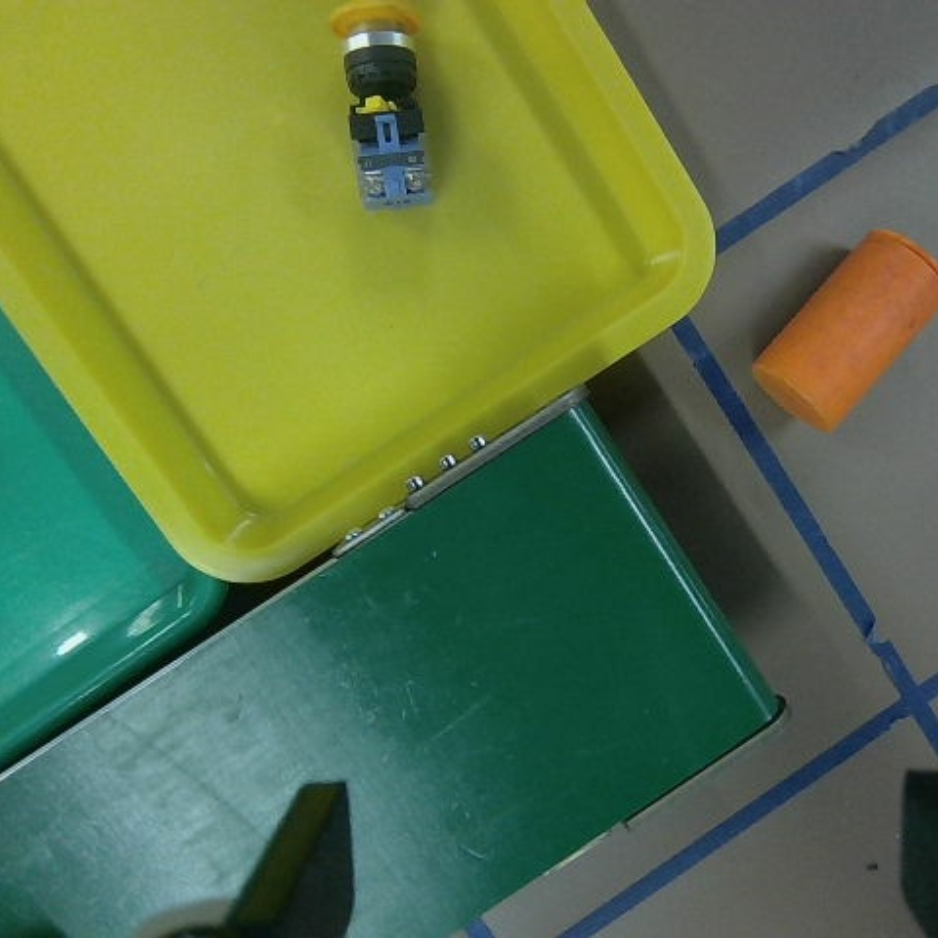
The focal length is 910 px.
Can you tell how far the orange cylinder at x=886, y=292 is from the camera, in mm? 384 millimeters
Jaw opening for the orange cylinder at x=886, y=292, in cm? 4.3 centimeters
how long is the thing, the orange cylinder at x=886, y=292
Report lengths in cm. 8.8 centimeters
